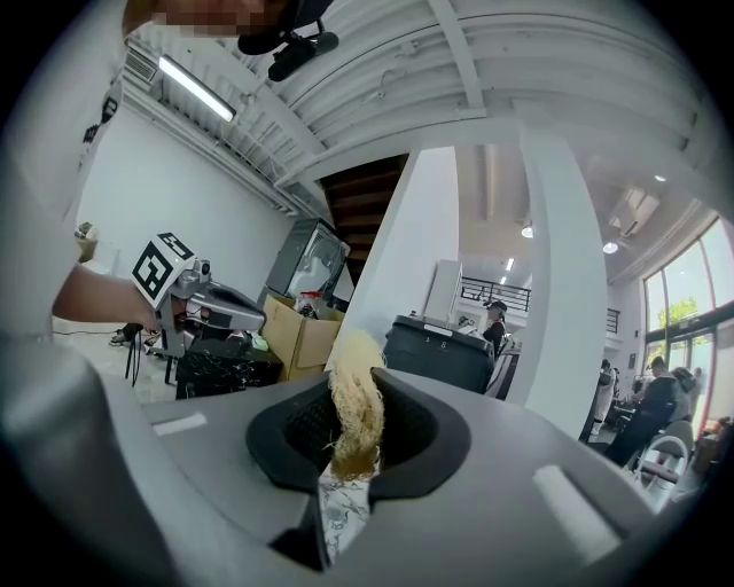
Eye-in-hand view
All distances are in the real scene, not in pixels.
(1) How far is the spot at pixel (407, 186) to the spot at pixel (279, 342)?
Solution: 132.6 cm.
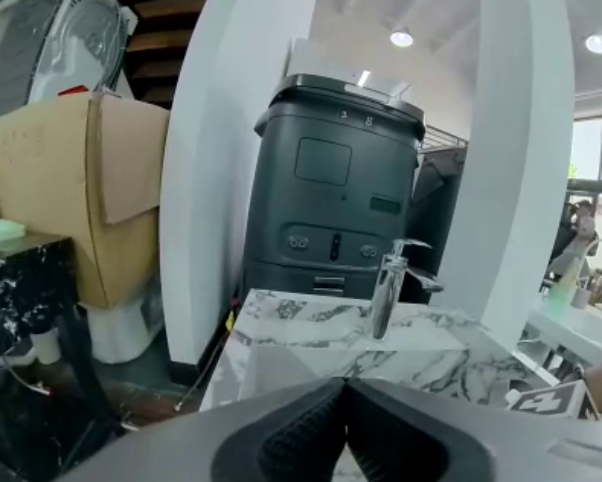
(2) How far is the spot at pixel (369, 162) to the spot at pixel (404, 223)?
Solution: 24.2 cm.
